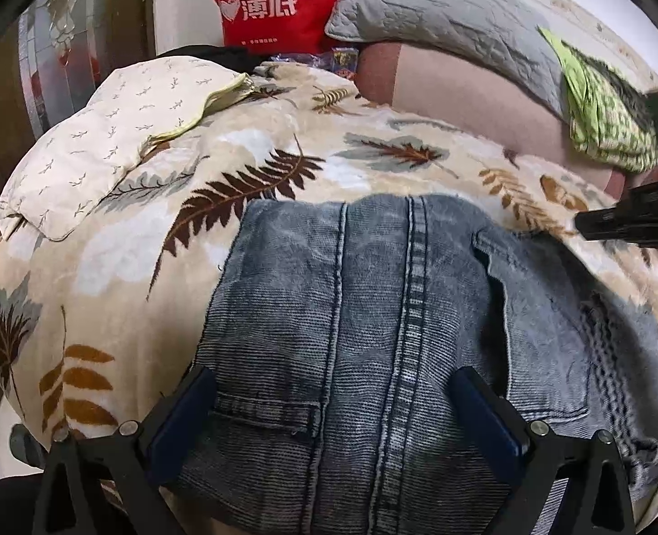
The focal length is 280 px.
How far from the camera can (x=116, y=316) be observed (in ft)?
0.420

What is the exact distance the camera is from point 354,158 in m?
0.290

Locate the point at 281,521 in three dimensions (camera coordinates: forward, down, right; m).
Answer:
(0.068, 0.090, -0.018)

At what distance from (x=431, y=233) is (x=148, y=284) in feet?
0.544

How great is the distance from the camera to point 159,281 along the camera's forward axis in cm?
13.4

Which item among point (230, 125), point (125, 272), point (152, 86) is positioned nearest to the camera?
point (125, 272)

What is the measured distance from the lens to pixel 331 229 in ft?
0.457

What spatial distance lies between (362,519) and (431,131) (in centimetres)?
48.5

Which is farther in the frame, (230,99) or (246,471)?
(230,99)

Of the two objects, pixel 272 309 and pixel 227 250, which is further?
pixel 227 250

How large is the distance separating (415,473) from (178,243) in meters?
0.166

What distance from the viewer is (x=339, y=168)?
0.266 meters

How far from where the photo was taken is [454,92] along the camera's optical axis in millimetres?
478

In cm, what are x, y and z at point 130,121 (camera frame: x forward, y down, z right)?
(27.6, -21.2, -27.6)

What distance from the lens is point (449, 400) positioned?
88 mm

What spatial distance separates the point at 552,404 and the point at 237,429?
133 mm

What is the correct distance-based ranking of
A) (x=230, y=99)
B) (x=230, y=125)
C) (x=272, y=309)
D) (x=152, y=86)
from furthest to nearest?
(x=230, y=99) > (x=152, y=86) > (x=230, y=125) > (x=272, y=309)

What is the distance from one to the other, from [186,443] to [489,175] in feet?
1.342

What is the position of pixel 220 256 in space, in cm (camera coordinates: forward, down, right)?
(16.7, -0.7, -6.8)

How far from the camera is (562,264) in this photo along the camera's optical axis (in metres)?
0.183

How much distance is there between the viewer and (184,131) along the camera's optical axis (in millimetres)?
325

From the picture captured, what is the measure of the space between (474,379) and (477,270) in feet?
0.208

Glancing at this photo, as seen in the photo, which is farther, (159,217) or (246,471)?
(159,217)
